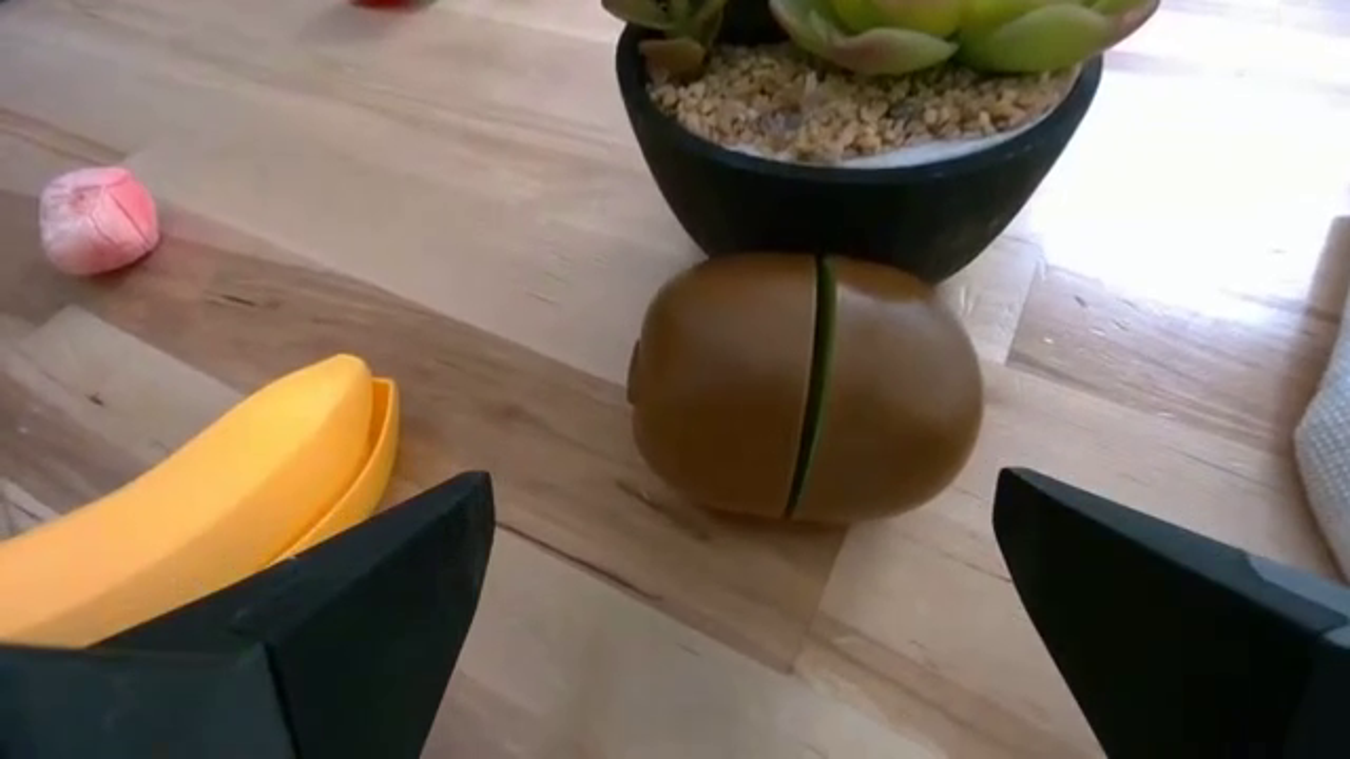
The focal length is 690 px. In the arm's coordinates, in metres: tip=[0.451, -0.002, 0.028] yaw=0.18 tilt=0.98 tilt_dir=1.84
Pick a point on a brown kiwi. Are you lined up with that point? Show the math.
Brown kiwi: pixel (813, 414)
Spot straight below the gripper: (764, 576)
Error right in the image ≈ 0.011 m
Error up in the image ≈ 0.013 m
Image right, in the arm's axes = (cos(yaw), sin(yaw)) = (cos(0.18), sin(0.18)) = (0.984, 0.179)
Image up, in the arm's axes = (-sin(yaw), cos(yaw)) = (-0.179, 0.984)
Move = error right · image right + error up · image up = 0.011 · (0.984, 0.179) + 0.013 · (-0.179, 0.984) = (0.008, 0.015) m
Goal = tip + move = (0.451, -0.002) + (0.008, 0.015) = (0.459, 0.013) m
Length of the move = √(0.008² + 0.015²) = 0.017 m
Lined up (within 0.02 m)? 0.017 < 0.02, so yes
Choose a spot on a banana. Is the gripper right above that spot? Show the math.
Banana: pixel (201, 526)
Spot straight below the gripper: (764, 576)
Error right in the image ≈ -0.101 m
Error up in the image ≈ 0.001 m
Image right, in the arm's axes = (cos(yaw), sin(yaw)) = (cos(0.18), sin(0.18)) = (0.984, 0.179)
Image up, in the arm's axes = (-sin(yaw), cos(yaw)) = (-0.179, 0.984)
Move = error right · image right + error up · image up = -0.101 · (0.984, 0.179) + 0.001 · (-0.179, 0.984) = (-0.100, -0.017) m
Goal = tip + move = (0.451, -0.002) + (-0.100, -0.017) = (0.351, -0.019) m
Length of the move = √((-0.100)² + (-0.017)²) = 0.101 m
Lined up (within 0.02 m)? 0.101 ≥ 0.02, so no
